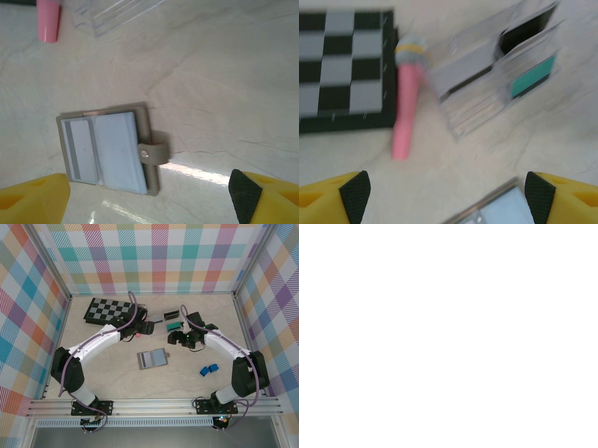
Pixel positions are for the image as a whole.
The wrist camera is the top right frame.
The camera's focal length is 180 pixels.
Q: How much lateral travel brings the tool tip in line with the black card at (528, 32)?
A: Approximately 4.3 in to the right.
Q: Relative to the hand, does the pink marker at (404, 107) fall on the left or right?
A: Left, that's it.
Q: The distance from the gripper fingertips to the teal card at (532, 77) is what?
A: Roughly 9.4 in.
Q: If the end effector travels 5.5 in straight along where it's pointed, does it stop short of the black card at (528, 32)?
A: Yes.
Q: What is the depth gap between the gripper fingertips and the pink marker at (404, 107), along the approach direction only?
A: 6.3 in along the approach axis.
